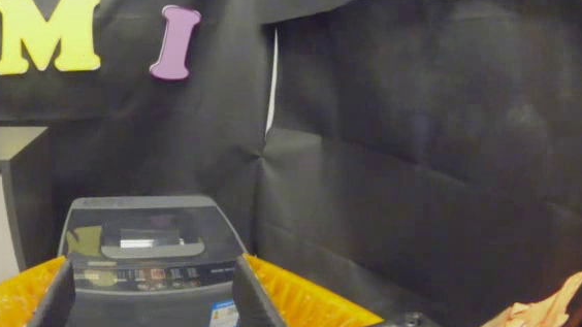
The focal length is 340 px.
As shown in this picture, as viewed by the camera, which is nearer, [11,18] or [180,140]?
[11,18]

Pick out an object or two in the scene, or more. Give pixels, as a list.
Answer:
- lid [151,235]

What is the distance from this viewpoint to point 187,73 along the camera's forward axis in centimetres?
88.3

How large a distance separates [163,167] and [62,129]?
1.030 ft

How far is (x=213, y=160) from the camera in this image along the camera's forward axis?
992mm

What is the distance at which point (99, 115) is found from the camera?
772 mm

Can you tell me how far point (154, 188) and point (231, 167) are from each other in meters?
0.251

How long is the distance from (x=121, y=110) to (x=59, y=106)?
0.170m

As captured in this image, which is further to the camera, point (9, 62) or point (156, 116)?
point (156, 116)

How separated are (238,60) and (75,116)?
0.505m

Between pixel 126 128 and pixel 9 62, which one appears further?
pixel 126 128

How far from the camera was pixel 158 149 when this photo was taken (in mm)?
893

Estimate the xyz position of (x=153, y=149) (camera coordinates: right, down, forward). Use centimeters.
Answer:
(-38.1, -4.5, 88.4)

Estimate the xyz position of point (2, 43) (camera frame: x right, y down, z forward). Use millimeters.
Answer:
(-683, -350, 557)

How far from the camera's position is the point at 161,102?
34.08 inches

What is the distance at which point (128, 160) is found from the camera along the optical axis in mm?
849

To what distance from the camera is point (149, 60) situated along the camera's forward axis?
80.9 centimetres

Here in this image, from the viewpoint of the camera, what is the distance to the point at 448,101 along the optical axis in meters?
0.634
